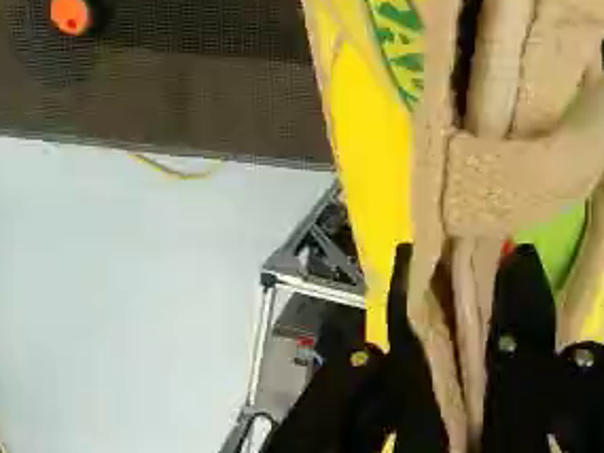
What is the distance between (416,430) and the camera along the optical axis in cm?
11.2

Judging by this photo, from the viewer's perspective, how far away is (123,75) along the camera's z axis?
1.987ft

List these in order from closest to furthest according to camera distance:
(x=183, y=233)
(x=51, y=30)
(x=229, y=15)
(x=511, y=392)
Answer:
(x=511, y=392) < (x=229, y=15) < (x=51, y=30) < (x=183, y=233)

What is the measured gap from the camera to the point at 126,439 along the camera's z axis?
190.9 centimetres

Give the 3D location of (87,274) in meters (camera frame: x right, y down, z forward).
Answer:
(-0.554, 0.111, 1.667)

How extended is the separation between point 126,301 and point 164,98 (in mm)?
1161

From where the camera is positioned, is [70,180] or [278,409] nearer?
[278,409]

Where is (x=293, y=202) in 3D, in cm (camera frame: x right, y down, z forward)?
(-2.0, -6.6, 136.8)

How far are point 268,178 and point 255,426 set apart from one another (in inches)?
24.16

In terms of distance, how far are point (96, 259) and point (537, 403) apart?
5.349 ft

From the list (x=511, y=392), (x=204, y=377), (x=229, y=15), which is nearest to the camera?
(x=511, y=392)

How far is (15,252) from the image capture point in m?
1.709

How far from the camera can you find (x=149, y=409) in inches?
71.91

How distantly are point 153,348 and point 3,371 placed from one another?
0.507 meters

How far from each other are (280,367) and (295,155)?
456 mm

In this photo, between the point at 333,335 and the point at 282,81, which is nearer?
the point at 282,81

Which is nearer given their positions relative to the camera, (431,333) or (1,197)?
(431,333)

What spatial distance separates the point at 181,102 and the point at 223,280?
98.1 centimetres

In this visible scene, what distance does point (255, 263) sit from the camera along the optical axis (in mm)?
1484

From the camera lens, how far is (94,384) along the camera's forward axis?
6.050 ft

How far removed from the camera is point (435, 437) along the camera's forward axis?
11.0 cm

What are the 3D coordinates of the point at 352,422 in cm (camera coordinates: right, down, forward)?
(1.3, 4.5, 12.9)

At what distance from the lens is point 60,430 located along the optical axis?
197.6 centimetres
